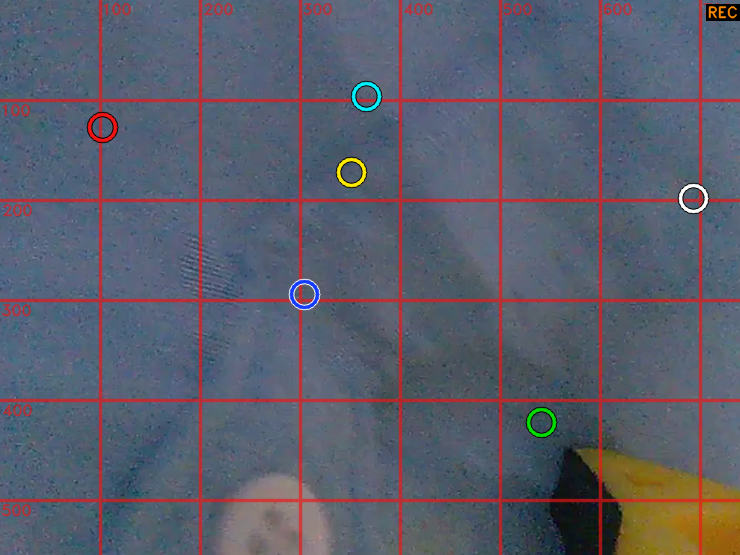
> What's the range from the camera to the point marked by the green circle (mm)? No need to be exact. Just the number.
105
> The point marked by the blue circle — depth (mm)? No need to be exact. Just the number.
90
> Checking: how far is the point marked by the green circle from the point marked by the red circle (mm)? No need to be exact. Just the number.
86
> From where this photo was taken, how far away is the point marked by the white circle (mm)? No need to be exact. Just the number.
88
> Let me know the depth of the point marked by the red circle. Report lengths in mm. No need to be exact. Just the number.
73
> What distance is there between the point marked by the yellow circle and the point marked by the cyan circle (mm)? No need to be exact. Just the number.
11
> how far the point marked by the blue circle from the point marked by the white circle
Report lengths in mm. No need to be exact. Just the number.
63
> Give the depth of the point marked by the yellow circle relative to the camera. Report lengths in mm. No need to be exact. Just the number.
81
